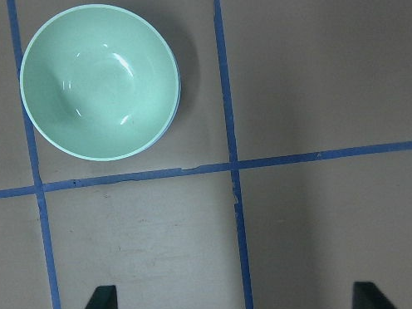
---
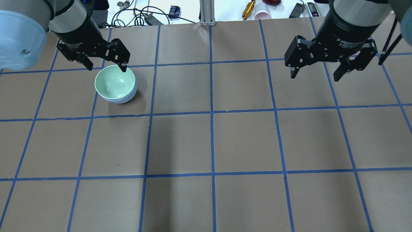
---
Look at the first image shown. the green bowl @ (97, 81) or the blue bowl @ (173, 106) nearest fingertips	The blue bowl.
